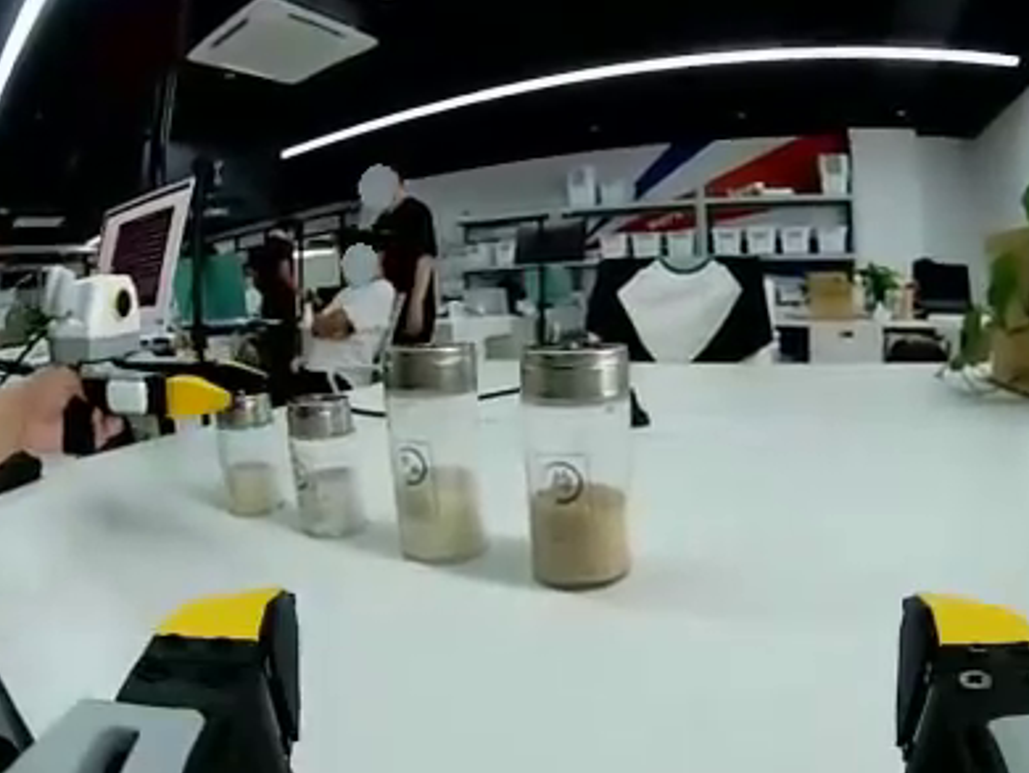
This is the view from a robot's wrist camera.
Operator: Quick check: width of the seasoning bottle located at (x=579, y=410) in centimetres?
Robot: 5.0
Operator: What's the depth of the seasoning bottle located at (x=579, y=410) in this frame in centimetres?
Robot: 26.0
